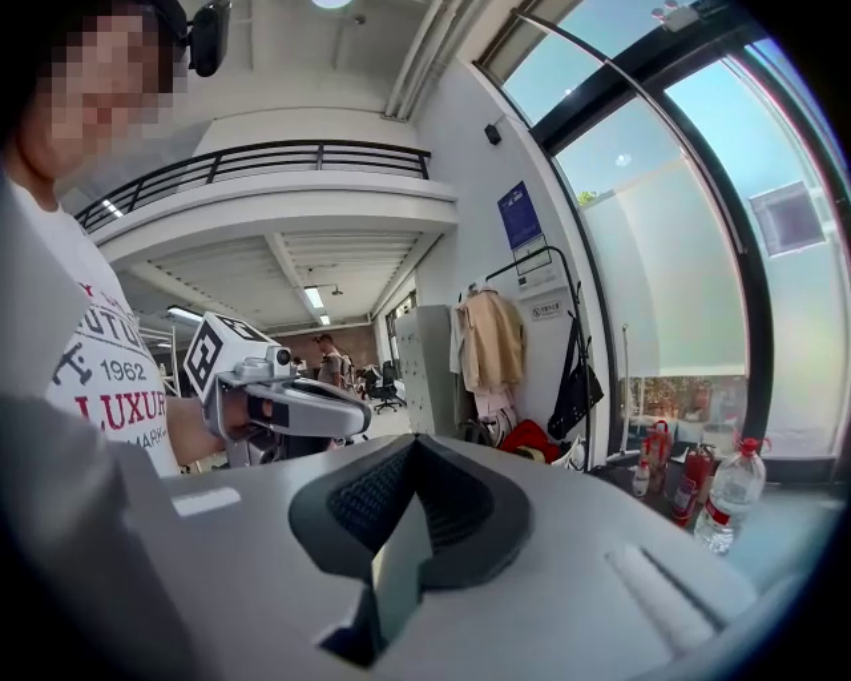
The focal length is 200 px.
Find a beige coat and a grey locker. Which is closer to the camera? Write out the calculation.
Beige coat: at (492, 325), depth ≈ 144.9 cm
Grey locker: at (423, 330), depth ≈ 232.1 cm
Depths: 144.9 < 232.1
Closer to the camera: beige coat
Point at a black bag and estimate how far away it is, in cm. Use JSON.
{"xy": [572, 405], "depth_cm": 85.5}
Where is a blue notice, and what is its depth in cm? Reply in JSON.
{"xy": [515, 206], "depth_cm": 130.2}
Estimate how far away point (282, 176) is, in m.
1.292
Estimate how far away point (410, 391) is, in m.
2.863
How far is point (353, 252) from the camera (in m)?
2.840
